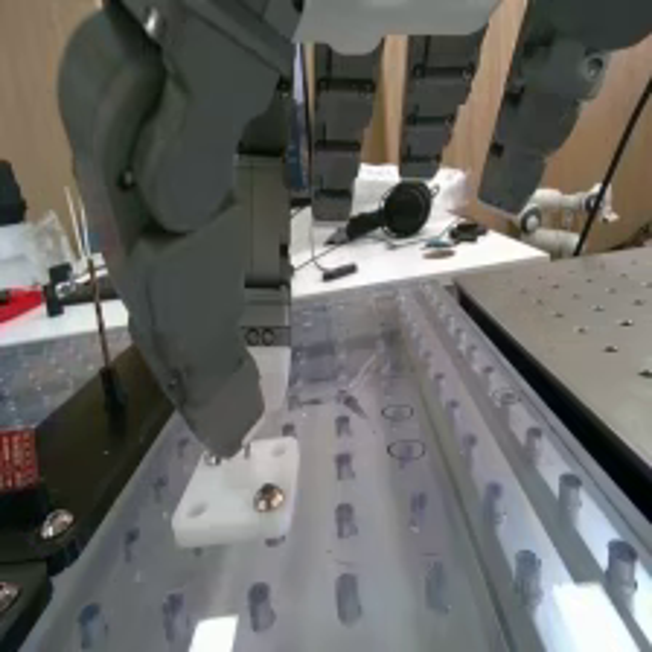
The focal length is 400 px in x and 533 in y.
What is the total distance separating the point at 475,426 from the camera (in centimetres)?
16.3

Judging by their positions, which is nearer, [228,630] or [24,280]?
[228,630]

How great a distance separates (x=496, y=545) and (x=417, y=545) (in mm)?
22

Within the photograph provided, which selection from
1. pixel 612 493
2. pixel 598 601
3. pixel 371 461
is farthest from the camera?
pixel 371 461

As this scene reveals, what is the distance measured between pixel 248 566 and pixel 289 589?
16 millimetres

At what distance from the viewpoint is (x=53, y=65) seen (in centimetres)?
256.8

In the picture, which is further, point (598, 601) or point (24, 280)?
point (24, 280)

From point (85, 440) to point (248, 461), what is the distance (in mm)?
89

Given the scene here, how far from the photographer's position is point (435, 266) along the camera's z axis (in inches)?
26.50

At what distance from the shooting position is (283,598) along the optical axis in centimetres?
10.9

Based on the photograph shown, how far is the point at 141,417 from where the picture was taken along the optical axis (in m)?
0.195

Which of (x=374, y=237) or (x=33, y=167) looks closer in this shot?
(x=374, y=237)

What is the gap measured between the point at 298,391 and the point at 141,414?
79 mm

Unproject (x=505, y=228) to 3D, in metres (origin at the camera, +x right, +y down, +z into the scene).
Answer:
(1.069, -0.444, 2.432)

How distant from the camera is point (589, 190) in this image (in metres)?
2.554

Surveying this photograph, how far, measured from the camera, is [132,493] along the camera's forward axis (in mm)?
157

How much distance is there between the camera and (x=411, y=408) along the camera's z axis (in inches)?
7.15

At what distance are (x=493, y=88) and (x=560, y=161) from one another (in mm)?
624

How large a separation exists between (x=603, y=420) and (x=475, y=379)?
54 millimetres

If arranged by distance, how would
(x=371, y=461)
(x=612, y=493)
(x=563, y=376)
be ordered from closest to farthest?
(x=612, y=493) < (x=371, y=461) < (x=563, y=376)

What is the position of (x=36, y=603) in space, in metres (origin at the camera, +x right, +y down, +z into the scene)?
(-0.084, 0.061, 0.114)

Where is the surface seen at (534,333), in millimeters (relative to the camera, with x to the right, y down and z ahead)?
(120, 4, 234)

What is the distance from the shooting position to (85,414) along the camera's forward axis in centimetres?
20.7
